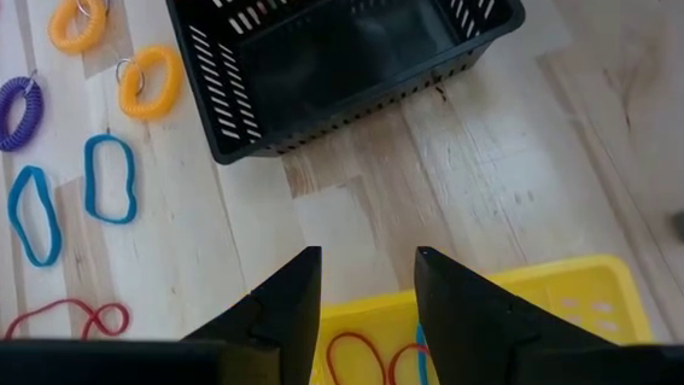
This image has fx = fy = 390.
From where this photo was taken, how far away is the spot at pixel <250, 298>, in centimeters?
About 7.1 centimeters from the camera.

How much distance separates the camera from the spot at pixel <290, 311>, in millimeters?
About 67 millimeters from the camera.

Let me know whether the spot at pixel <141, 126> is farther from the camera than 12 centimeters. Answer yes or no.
yes

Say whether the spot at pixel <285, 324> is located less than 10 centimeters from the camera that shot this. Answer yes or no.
yes

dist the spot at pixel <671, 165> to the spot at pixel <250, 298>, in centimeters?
That's roughly 21.8 centimeters.

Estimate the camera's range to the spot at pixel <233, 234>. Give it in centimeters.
The camera is 24.1 centimeters from the spot at pixel <233, 234>.

